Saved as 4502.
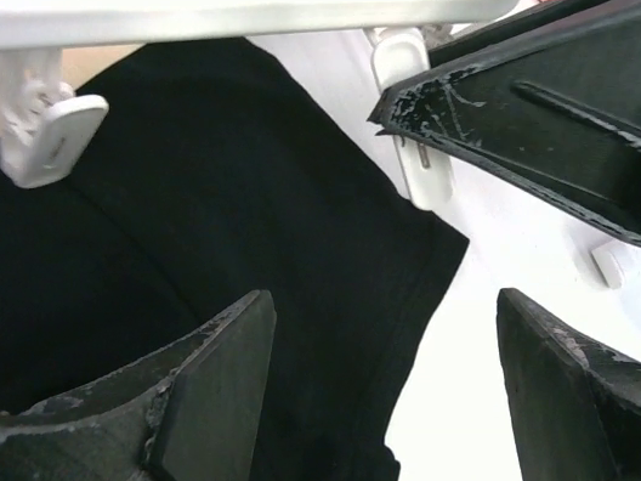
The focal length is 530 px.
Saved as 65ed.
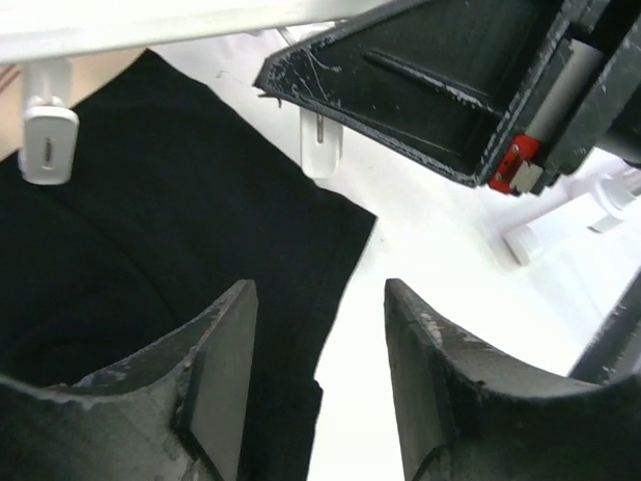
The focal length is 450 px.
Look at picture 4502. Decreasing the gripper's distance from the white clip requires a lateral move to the left.
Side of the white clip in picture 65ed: left.
